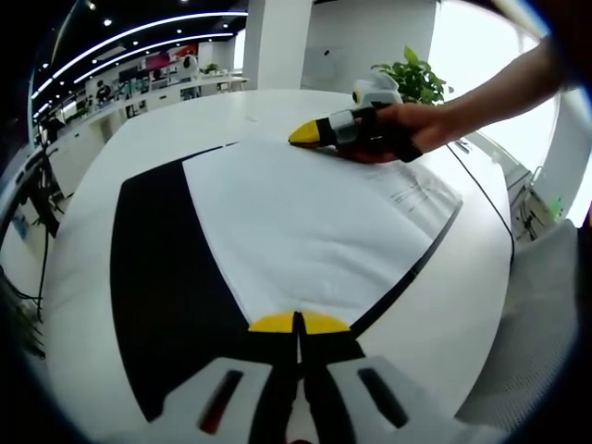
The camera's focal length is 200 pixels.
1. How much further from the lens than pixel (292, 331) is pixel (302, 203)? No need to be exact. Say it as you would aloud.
eleven centimetres
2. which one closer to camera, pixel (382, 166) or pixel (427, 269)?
pixel (427, 269)
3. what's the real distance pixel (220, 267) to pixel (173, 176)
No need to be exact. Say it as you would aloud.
seventeen centimetres
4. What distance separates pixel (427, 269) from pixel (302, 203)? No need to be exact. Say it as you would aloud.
fifteen centimetres
